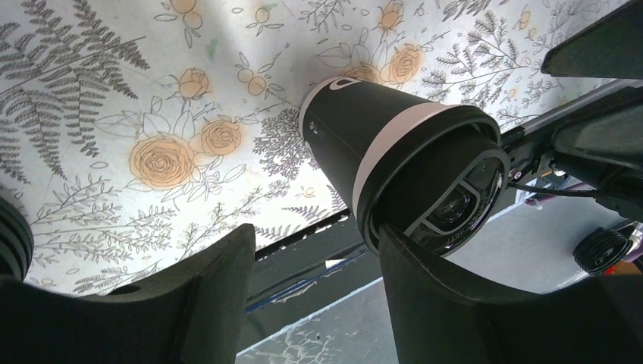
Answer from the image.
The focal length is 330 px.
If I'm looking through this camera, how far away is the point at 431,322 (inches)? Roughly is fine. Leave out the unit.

3

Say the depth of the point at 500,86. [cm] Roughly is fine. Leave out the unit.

31

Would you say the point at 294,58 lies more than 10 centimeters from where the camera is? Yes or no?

yes

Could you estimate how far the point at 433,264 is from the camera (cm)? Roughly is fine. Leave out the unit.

9

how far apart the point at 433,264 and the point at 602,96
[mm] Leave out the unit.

422

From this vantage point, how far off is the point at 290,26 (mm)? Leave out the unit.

202

